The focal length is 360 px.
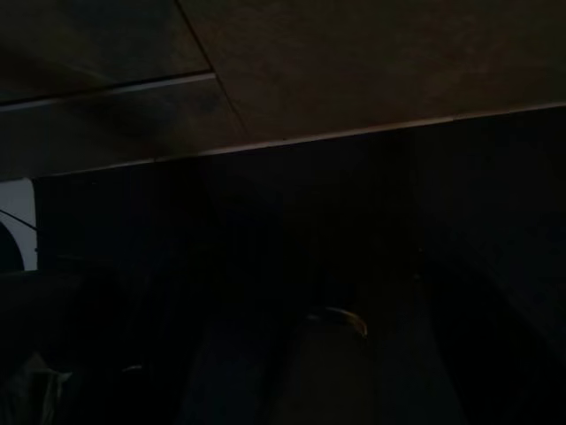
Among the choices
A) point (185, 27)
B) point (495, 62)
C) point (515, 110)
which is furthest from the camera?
point (515, 110)

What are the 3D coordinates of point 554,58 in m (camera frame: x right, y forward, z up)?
(0.327, 0.419, 0.174)

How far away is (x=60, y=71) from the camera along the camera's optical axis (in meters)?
0.320

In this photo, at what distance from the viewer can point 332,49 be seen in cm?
33.9

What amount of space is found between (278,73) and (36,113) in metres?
0.274

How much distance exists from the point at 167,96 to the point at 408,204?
435 mm

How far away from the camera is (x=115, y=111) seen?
1.361ft

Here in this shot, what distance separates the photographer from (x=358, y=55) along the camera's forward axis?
1.167 feet

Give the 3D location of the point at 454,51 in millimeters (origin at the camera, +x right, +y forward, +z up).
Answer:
(184, 372, 162)

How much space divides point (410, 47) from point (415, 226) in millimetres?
342

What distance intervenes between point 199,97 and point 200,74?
2.08 inches

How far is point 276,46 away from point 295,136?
288 mm

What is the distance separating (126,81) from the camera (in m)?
0.352

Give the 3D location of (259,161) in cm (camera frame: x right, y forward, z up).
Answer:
(-3.8, 65.5, 8.0)

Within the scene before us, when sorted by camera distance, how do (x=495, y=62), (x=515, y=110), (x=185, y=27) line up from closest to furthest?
(x=185, y=27)
(x=495, y=62)
(x=515, y=110)

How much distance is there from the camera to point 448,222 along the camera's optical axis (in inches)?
24.02

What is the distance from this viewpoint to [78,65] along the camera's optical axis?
31.4 centimetres

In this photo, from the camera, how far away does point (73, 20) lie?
0.260m

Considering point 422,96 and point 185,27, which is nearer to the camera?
point 185,27

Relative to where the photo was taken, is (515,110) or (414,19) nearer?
(414,19)

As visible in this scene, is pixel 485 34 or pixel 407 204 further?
pixel 407 204

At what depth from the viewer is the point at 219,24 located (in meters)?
0.283

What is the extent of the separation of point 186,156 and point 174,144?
0.293 ft
